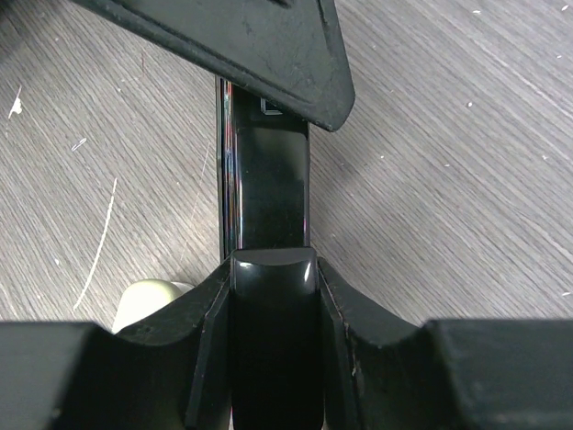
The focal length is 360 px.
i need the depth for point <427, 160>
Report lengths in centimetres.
About 18.8 cm
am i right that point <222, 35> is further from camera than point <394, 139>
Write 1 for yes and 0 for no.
0
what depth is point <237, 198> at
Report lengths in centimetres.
About 11.3 cm
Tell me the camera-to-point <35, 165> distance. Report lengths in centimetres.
About 22.8 cm
